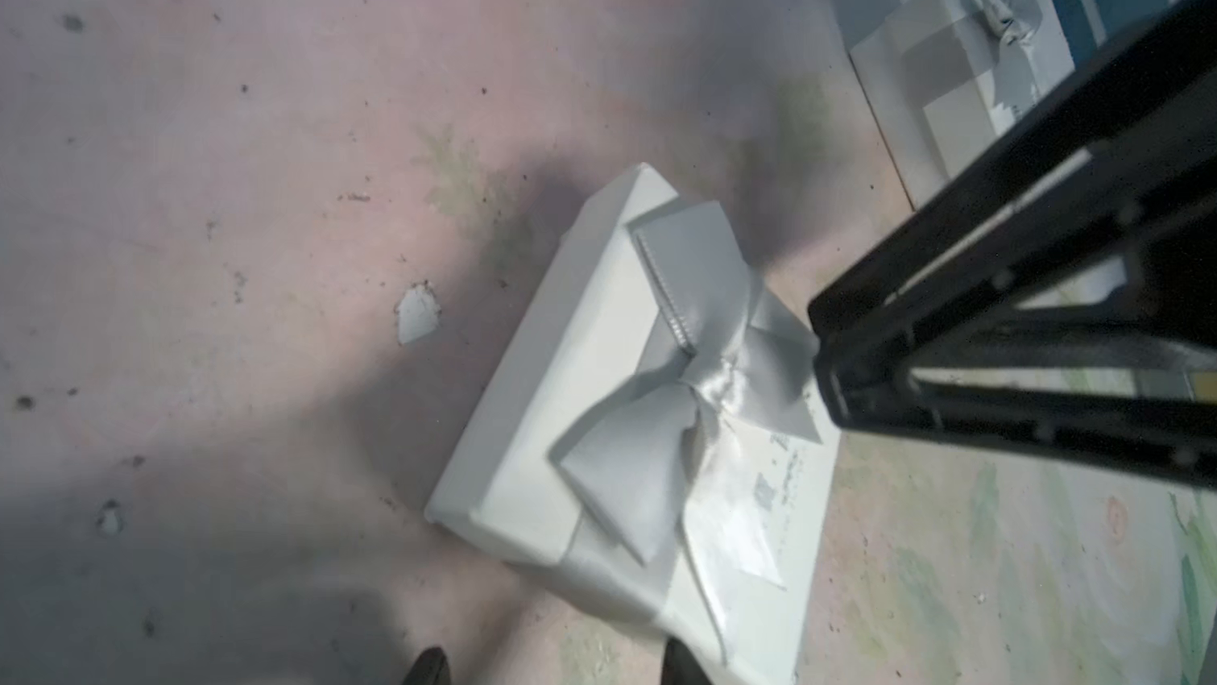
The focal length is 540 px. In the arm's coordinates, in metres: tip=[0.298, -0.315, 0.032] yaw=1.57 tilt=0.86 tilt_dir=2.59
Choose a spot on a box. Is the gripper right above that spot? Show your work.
Box: pixel (634, 429)
Going straight down, the gripper lands at: (510, 631)
Error right in the picture: about 0.006 m
Error up in the picture: about 0.035 m
Picture right, in the arm's axes = (cos(yaw), sin(yaw)) = (cos(1.57), sin(1.57)) = (0.001, 1.000)
Picture up, in the arm's axes = (-sin(yaw), cos(yaw)) = (-1.000, 0.001)
Move = error right * picture right + error up * picture up = 0.006 * (0.001, 1.000) + 0.035 * (-1.000, 0.001) = (-0.035, 0.006) m
Goal = tip + move = (0.298, -0.315) + (-0.035, 0.006) = (0.263, -0.309) m
Distance to move = sqrt((-0.035)^2 + 0.006^2) = 0.036 m
Lined up (within 0.02 m)? 0.036 >= 0.02, so no
